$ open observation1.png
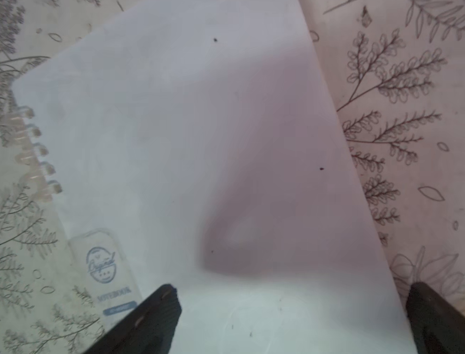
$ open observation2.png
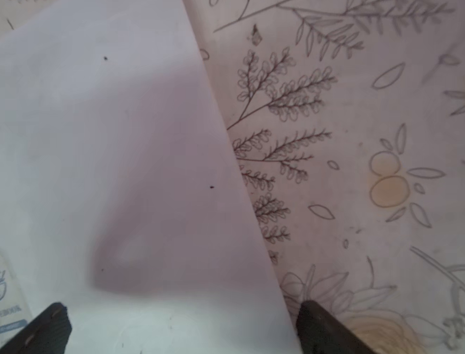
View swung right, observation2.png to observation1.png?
no

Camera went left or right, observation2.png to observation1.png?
left

